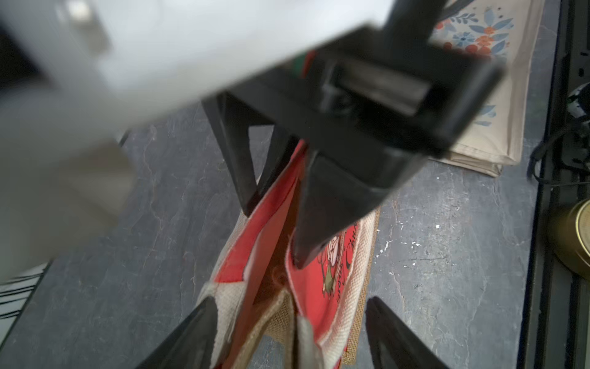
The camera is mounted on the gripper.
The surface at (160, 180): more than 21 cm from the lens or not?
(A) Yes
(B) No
A
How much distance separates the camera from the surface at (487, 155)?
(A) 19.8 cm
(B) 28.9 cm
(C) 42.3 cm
B
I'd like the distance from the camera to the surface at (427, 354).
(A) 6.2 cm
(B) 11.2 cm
A
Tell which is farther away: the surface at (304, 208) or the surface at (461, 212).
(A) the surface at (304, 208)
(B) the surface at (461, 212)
B
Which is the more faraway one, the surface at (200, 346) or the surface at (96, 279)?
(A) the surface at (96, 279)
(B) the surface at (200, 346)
A
